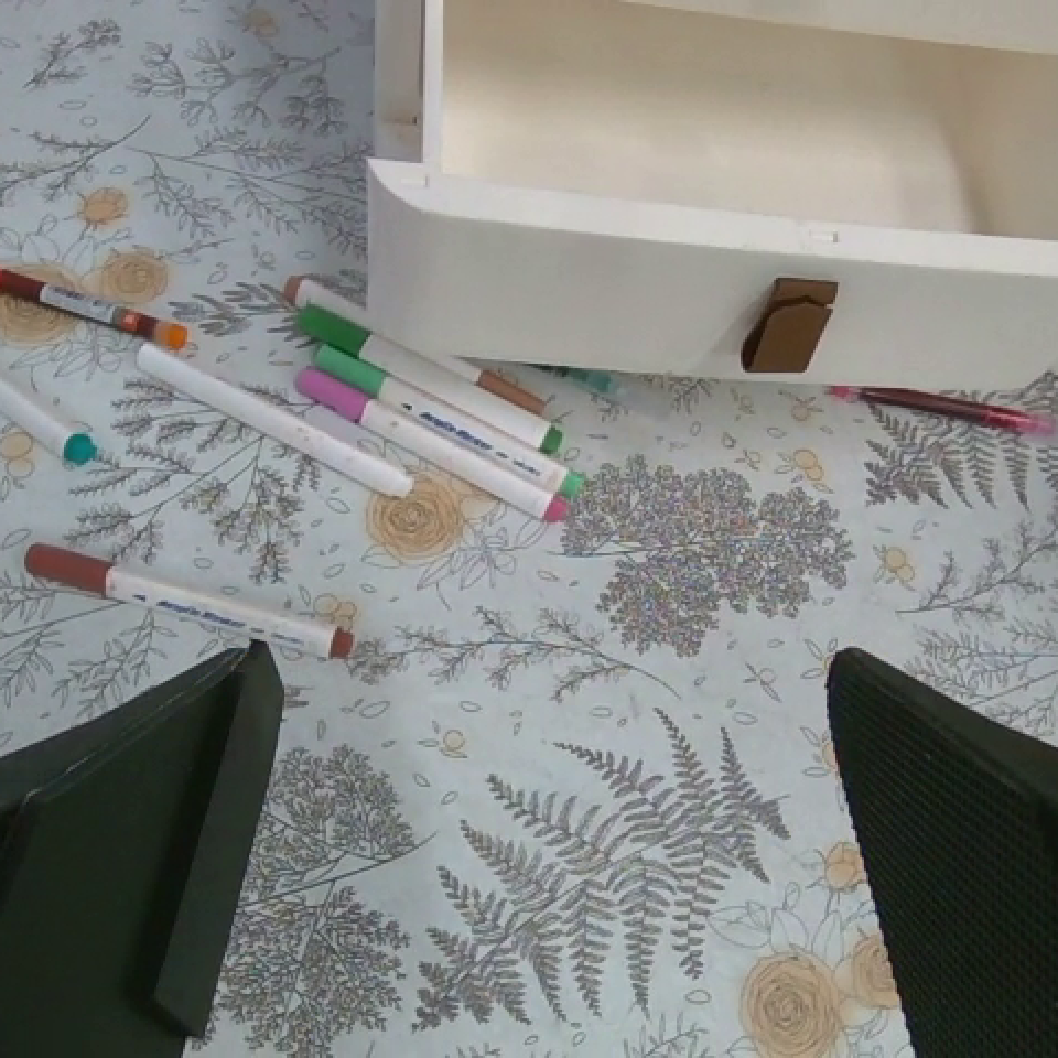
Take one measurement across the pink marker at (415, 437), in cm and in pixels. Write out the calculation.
True size ≈ 12.3 cm
Opposite edges: (301, 376), (562, 515)
Size in the image = √((562 - 301)² + (515 - 376)²) = 296 px
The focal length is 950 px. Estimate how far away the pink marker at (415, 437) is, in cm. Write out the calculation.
Depth = focal length × true size / size in the image = 950 × 12.3 / 296 = 39.5 cm
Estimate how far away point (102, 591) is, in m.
0.352
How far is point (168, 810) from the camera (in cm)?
10.8
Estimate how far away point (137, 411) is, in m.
0.383
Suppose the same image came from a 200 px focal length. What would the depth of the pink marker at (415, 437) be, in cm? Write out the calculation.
Depth = focal length × true size / size in the image = 200 × 12.3 / 296 = 8.3 cm
